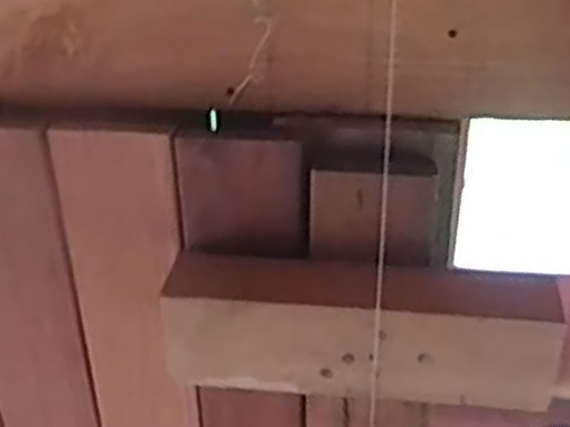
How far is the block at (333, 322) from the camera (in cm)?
48.0
